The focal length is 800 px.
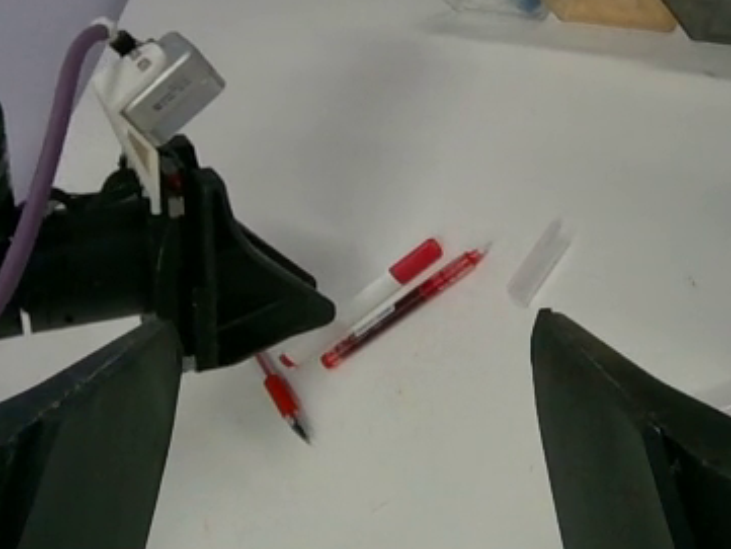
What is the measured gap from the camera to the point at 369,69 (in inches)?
21.13

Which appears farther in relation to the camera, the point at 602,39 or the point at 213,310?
the point at 602,39

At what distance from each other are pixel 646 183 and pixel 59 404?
33.1 cm

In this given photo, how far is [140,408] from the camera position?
126mm

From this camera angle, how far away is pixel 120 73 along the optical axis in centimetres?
33.6

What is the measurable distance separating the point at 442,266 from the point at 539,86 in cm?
11.4

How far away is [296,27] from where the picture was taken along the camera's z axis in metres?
0.609

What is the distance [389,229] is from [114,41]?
0.632ft

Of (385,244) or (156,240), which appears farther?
(385,244)

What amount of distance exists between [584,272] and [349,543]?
186 mm

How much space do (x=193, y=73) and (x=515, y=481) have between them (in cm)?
23.2

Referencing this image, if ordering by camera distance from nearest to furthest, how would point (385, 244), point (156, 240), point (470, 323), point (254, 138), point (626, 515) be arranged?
1. point (626, 515)
2. point (156, 240)
3. point (470, 323)
4. point (385, 244)
5. point (254, 138)

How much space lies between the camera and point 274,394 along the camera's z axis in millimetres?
484

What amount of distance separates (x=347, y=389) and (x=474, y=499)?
4.10 inches

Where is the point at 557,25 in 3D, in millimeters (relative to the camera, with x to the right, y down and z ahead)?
(109, -141, 444)

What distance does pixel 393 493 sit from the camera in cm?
41.6

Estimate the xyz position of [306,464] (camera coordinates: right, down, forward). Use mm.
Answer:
(-33, 107, 460)

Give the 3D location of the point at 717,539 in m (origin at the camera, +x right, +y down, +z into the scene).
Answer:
(0.030, 0.022, 0.067)

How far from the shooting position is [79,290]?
1.180 ft

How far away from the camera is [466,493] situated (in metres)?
0.389

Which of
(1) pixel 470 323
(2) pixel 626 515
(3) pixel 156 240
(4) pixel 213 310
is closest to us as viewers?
(2) pixel 626 515

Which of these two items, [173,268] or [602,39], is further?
[602,39]

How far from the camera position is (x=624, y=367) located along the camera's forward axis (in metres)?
0.113
